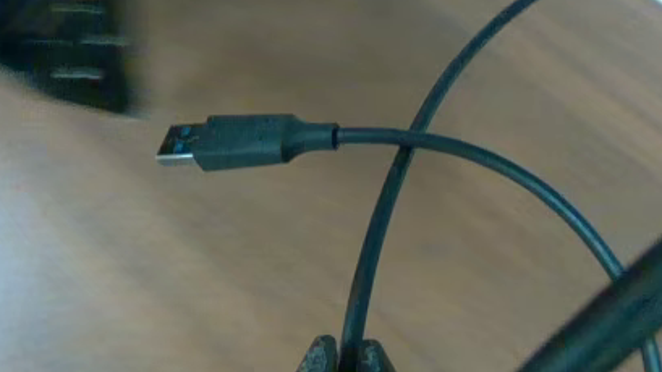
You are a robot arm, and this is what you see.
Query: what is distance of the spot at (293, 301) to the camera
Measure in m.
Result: 0.373 meters.
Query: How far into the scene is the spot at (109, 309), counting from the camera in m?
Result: 0.369 meters.
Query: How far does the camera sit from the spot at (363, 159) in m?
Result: 0.405 meters.
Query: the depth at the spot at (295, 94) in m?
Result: 0.419 meters.
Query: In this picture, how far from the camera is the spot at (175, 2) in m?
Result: 0.443 meters.
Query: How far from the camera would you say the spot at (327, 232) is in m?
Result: 0.387 meters.
